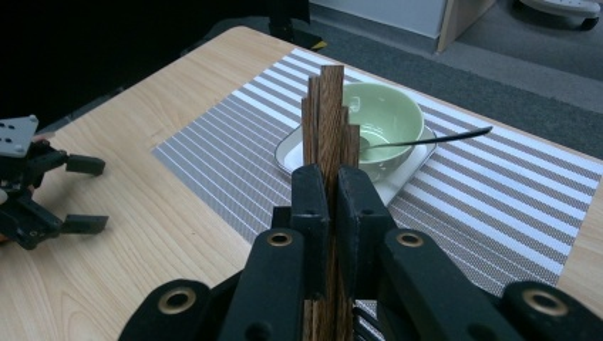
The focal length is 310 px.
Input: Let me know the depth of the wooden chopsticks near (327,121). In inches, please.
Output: The camera is separated from the wooden chopsticks near (327,121) by 3.8in.
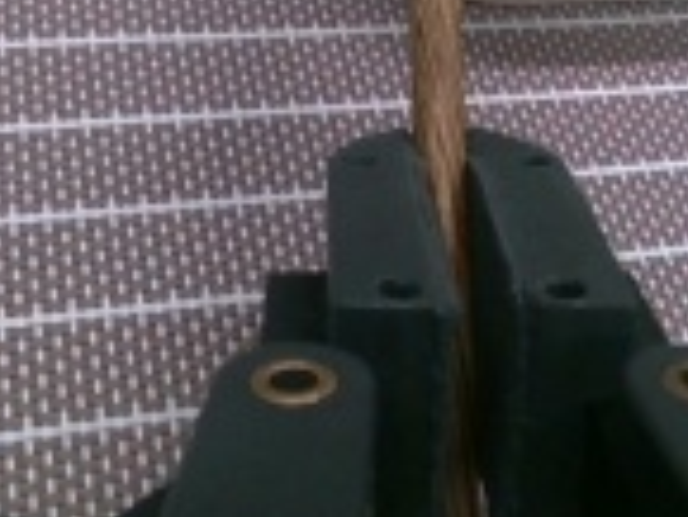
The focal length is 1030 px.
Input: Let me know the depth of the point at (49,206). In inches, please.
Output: The camera is separated from the point at (49,206) by 4.8in.
